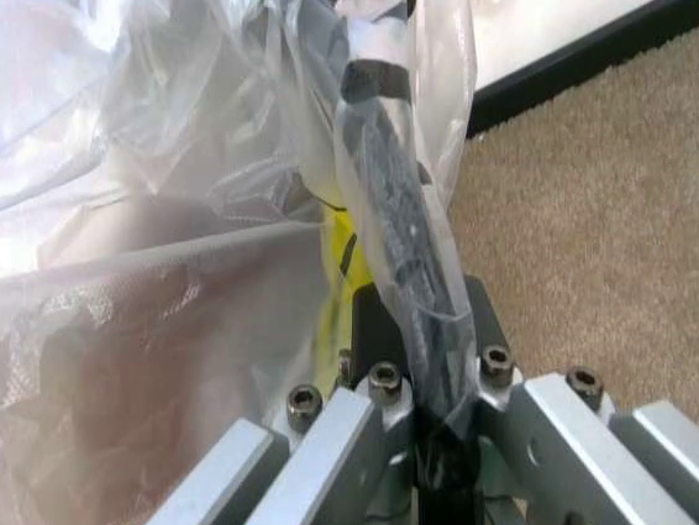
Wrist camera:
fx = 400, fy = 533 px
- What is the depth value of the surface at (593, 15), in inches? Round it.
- About 16 in.
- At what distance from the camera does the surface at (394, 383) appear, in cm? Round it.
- About 9 cm.
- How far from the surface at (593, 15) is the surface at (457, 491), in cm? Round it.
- About 45 cm.
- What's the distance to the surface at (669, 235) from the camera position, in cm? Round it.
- About 37 cm.
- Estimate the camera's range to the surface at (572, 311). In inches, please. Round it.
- About 15 in.
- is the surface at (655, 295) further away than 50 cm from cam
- No.
